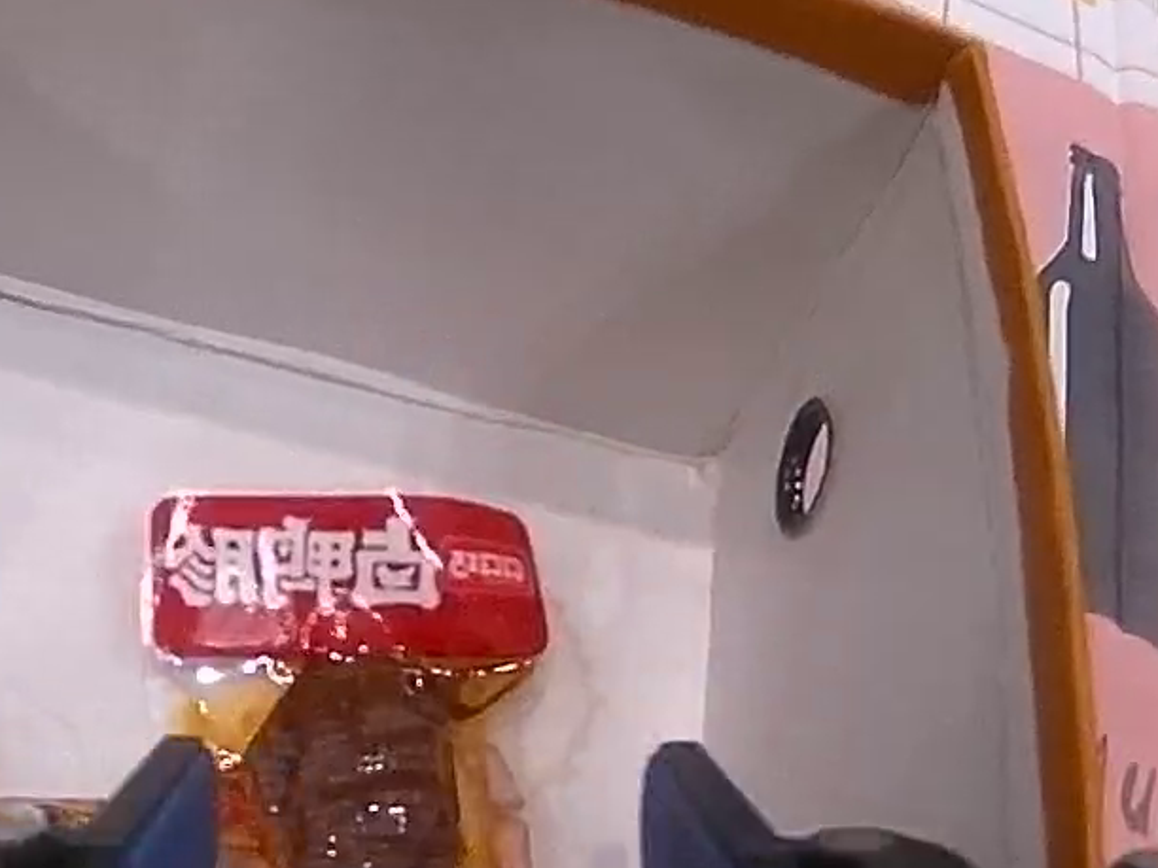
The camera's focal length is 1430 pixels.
need width of the red label at (250, 573)
roughly 1.1 inches
Okay, and how long is the red label at (250, 573)?
roughly 2.6 inches
